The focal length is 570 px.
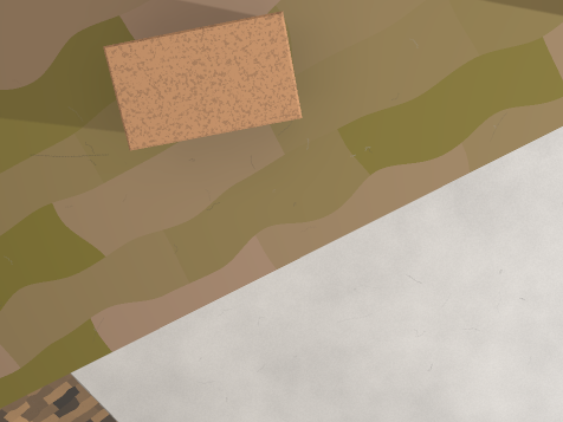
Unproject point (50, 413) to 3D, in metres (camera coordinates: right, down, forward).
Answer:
(-0.546, 0.477, 1.349)

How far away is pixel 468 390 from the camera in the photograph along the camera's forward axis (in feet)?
0.94

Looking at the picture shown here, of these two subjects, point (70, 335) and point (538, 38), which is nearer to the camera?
point (538, 38)

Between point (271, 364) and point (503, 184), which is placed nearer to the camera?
point (503, 184)

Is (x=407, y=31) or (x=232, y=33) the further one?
(x=407, y=31)

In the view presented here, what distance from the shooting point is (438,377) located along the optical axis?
0.933 feet

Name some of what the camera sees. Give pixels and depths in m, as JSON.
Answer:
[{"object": "box", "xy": [204, 80], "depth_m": 0.203}]

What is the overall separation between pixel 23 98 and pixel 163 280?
0.10 meters

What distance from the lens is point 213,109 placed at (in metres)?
0.21

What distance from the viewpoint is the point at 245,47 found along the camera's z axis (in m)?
0.20

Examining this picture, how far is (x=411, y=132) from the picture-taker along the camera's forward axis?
0.832ft

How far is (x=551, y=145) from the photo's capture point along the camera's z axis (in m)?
0.26

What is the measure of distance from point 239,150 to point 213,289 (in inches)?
2.68

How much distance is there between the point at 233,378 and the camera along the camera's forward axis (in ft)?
0.93

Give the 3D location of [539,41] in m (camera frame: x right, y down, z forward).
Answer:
(0.112, -0.073, 0.244)

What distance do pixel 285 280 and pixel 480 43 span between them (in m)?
0.14

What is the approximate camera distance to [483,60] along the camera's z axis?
246 mm

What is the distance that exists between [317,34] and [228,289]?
0.12 meters
